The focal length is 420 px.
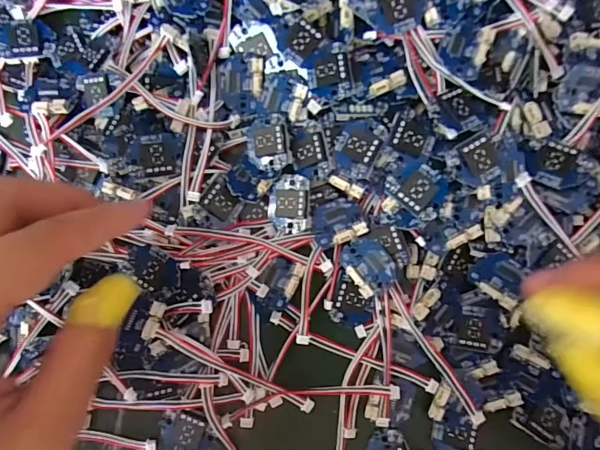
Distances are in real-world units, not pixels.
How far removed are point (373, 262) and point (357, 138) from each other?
0.062m

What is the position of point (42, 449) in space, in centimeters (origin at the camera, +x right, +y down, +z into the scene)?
(-7.4, 6.4, 12.2)

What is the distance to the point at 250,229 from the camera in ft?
0.728

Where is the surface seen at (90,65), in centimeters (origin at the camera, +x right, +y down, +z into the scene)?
(-11.0, -8.3, 22.2)

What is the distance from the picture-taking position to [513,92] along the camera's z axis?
0.675 ft

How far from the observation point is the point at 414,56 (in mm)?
209

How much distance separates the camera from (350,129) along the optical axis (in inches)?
8.31

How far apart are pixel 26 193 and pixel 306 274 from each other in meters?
0.127

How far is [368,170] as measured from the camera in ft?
0.681

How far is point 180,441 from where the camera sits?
208mm

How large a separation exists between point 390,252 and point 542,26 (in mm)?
132

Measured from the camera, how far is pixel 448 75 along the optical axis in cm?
20.4

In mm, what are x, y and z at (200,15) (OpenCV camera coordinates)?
(-52, -110, 223)

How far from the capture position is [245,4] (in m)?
0.220

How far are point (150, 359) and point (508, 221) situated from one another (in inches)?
7.39

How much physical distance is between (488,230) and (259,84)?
0.442ft

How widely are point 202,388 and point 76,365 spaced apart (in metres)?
0.087

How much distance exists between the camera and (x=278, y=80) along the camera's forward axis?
0.216 metres
